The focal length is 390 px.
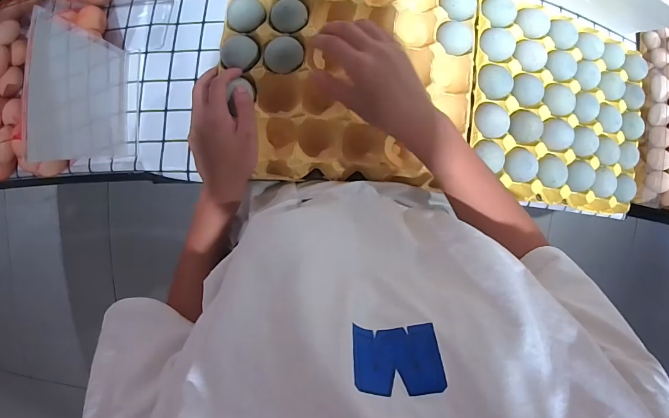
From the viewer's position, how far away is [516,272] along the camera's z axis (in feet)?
0.843

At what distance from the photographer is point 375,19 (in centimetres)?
42.3

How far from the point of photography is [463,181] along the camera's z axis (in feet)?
1.127

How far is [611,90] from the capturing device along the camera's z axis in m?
0.426

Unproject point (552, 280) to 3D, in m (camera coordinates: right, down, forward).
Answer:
(0.194, 0.059, 0.299)

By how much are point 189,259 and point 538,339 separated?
33.3cm

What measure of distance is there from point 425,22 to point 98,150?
17.90 inches

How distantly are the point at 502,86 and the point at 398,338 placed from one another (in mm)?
342

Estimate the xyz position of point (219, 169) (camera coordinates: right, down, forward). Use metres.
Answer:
(-0.115, -0.042, 0.373)

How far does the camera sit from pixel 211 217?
38.4 cm

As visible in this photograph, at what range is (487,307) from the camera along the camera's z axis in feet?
0.740

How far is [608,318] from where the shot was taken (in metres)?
0.238

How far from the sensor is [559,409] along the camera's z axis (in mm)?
163

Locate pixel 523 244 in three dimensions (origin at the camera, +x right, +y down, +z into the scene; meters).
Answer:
(0.183, 0.030, 0.341)

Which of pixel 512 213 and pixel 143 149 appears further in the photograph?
pixel 143 149

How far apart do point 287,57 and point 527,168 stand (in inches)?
12.07

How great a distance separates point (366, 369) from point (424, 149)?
21.1 cm

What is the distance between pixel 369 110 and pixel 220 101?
149 millimetres

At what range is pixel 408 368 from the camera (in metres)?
0.197
